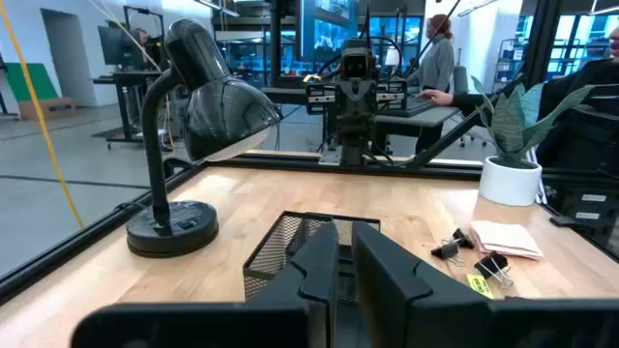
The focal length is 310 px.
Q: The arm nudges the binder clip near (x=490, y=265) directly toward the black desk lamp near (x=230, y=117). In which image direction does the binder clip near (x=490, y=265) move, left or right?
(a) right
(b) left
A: b
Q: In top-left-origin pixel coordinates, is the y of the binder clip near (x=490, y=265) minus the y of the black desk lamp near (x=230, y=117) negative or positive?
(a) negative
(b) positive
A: b
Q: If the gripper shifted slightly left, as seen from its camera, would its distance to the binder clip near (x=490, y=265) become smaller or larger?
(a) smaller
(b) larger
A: b
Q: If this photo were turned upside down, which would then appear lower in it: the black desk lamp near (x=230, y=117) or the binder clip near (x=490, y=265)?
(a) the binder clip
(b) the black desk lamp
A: b
